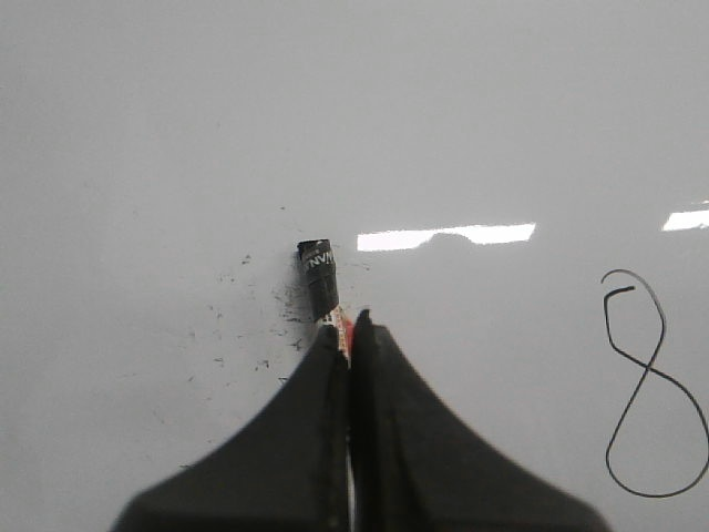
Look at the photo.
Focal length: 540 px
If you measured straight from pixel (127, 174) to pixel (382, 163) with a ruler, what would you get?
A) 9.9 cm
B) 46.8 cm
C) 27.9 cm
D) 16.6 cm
D
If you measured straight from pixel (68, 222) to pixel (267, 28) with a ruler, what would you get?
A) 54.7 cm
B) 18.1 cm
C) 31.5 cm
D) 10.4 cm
B
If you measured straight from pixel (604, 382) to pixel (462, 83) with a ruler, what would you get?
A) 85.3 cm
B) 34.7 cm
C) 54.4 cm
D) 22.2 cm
D
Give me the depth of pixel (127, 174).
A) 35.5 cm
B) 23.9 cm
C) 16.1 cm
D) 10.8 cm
A
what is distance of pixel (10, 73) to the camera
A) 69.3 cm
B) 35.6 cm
B
